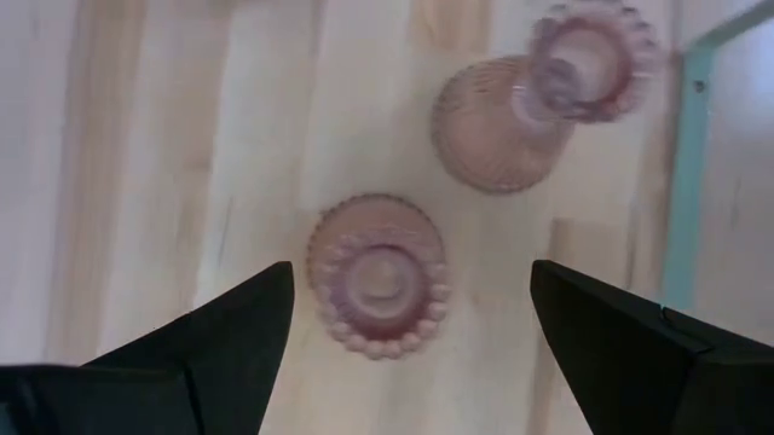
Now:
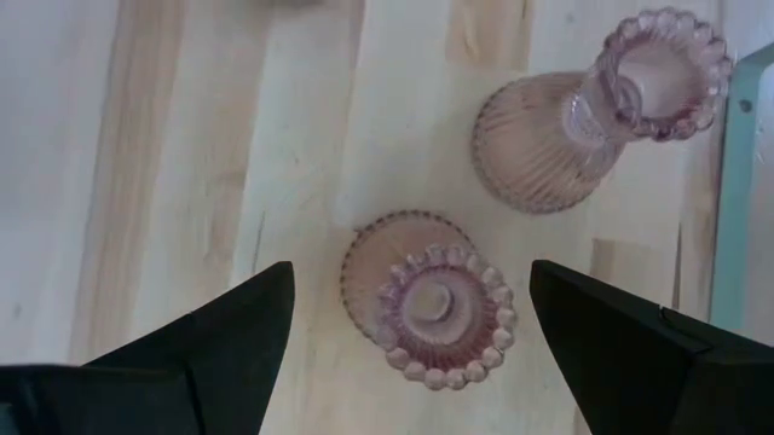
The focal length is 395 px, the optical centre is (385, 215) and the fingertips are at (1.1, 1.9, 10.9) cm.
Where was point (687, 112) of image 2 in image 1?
[615, 95]
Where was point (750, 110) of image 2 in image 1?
[702, 90]
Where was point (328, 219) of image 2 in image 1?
[293, 203]
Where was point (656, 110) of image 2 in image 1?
[593, 93]
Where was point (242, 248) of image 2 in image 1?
[211, 233]
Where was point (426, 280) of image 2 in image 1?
[370, 258]
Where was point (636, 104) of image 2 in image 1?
[574, 88]
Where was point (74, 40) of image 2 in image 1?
[35, 35]
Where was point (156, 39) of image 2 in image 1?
[117, 33]
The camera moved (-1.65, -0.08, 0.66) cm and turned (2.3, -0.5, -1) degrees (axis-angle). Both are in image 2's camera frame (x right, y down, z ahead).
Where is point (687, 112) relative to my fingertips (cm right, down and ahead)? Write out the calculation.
Match in image 1: (615, 95)
Lens distortion: small
With the camera's turn undone = (615, 95) rotated by (-2.3, 0.5, 1) degrees = (619, 116)
Parallax in x = 619 - 687 = -68 px
Pixels from centre = 619 - 385 = 234 px
Depth = (focal length × move right - pixels from centre × move ahead) / parallax = (395 × (-1.65) - 234 × 0.66) / (-68) = (-651.75 - 154.44) / (-68) = -806.19 / (-68) = 11.9 cm
Right of the camera = (x - centre x) × depth / focal length = (687 - 385) × 11.9 / 395 = 9.1 cm
Down from the camera = (y - centre y) × depth / focal length = (112 - 215) × 11.9 / 395 = -3.1 cm
Offset = (right, down, depth) - fingertips = (9.1, -3.1, 11.9) - (1.1, 1.9, 10.9) = (8.0, -5.0, 1.0) cm
Would the fingertips close on that exact spot? no
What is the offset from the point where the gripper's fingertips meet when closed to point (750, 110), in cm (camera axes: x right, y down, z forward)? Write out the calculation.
Match in image 1: (702, 90)
Lens distortion: small
With the camera's turn undone = (702, 90) rotated by (-2.3, 0.5, 1) degrees = (706, 112)
Parallax in x = 706 - 750 = -44 px
Pixels from centre = 706 - 385 = 321 px
Depth = (focal length × move right - pixels from centre × move ahead) / parallax = (395 × (-1.65) - 321 × 0.66) / (-44) = (-651.75 - 211.86) / (-44) = -863.61 / (-44) = 19.6 cm
Right of the camera ≈ 18.3 cm
Down from the camera ≈ -5.3 cm
Offset = (right, down, depth) - fingertips = (18.3, -5.3, 19.6) - (1.1, 1.9, 10.9) = (17.2, -7.2, 8.7) cm
Would the fingertips close on that exact spot? no
